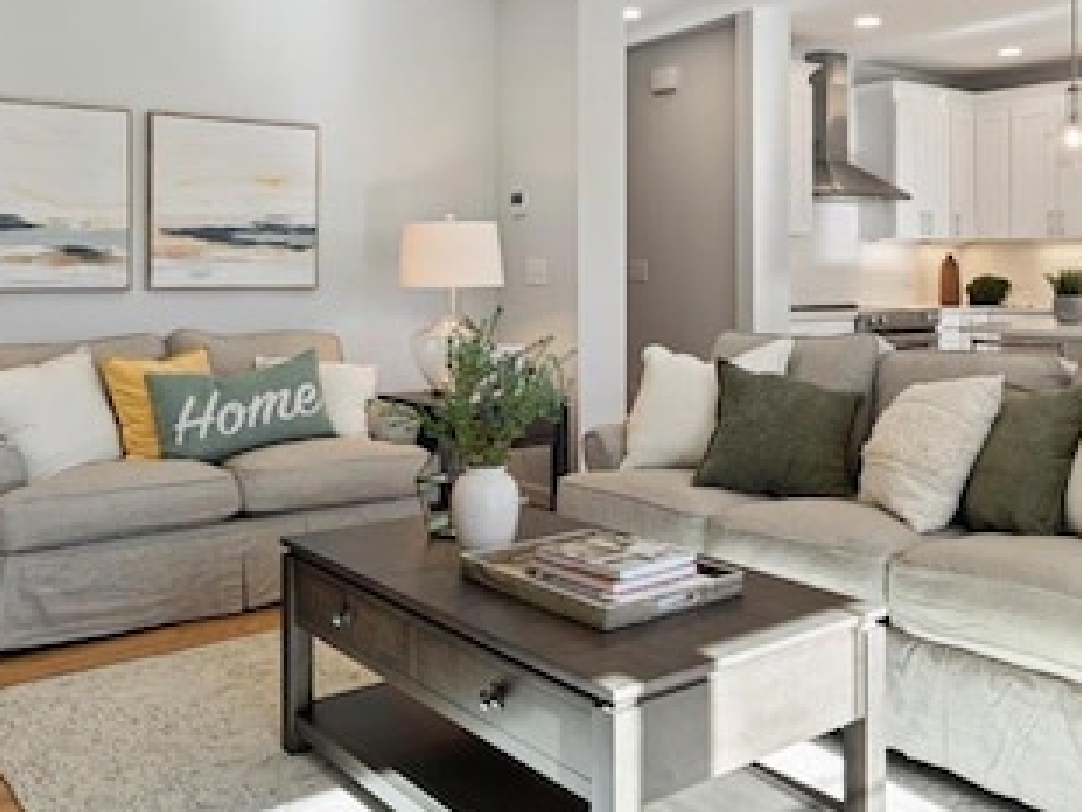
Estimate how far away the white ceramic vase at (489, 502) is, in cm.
263.3
